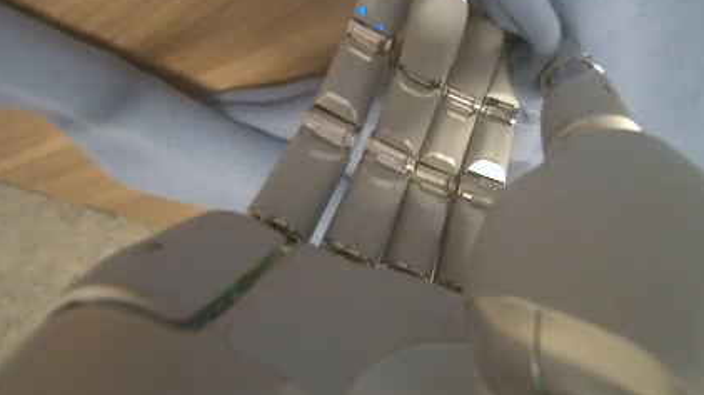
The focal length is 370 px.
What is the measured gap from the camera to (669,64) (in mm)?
146

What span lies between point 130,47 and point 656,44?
25.1cm

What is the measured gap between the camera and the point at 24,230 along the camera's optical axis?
18.93 inches

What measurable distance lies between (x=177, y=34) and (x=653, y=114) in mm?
246

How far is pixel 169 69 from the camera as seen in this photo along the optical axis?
219 millimetres

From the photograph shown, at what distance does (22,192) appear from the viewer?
1.559ft

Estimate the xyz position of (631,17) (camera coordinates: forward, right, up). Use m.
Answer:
(0.128, 0.112, 0.067)

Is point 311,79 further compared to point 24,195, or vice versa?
point 24,195

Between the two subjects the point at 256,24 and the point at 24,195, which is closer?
the point at 256,24

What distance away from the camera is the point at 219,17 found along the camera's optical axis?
0.585 ft

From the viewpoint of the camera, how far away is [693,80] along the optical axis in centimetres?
15.1

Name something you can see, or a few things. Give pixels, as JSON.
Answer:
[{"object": "sleeve", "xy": [89, 87]}]

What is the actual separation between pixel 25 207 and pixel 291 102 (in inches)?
15.96

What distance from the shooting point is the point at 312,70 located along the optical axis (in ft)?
0.653

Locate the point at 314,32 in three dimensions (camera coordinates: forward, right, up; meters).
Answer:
(0.174, -0.016, 0.070)

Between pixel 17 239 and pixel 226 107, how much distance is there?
381 mm

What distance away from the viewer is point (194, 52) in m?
0.203
